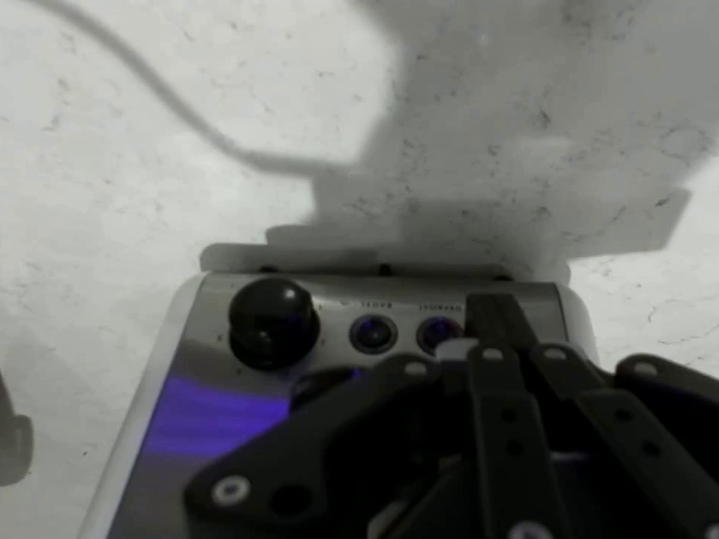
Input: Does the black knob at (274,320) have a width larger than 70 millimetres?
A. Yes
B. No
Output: B.
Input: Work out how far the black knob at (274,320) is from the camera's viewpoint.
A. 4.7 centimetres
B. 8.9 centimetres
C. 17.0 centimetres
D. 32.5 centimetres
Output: C.
